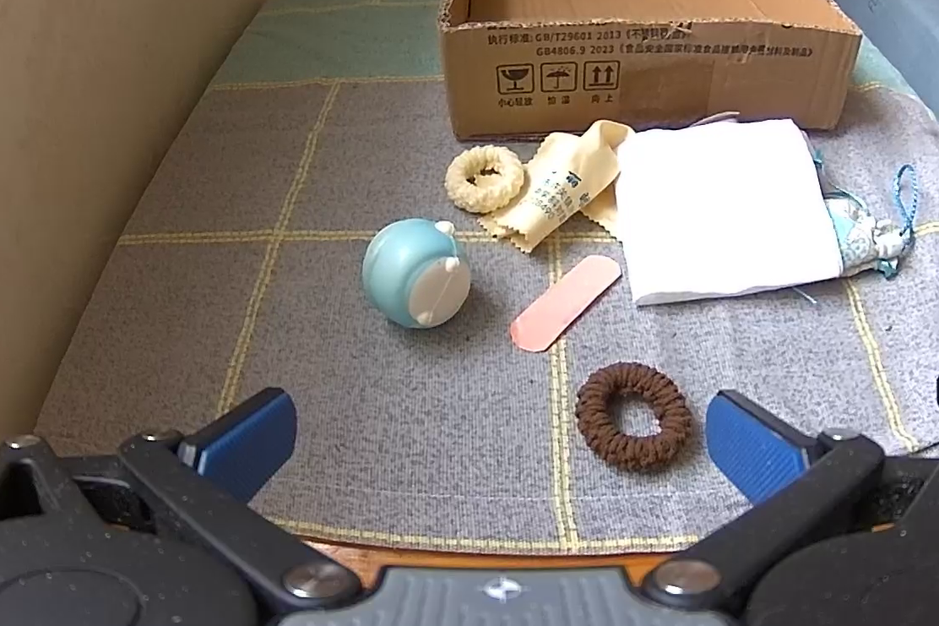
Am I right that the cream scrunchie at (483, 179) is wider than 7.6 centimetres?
No
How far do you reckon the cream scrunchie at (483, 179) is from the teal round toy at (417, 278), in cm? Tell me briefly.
approx 10.8 centimetres
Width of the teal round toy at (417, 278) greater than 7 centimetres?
No
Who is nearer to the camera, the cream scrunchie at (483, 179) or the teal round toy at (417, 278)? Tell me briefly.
It looks like the teal round toy is nearer.
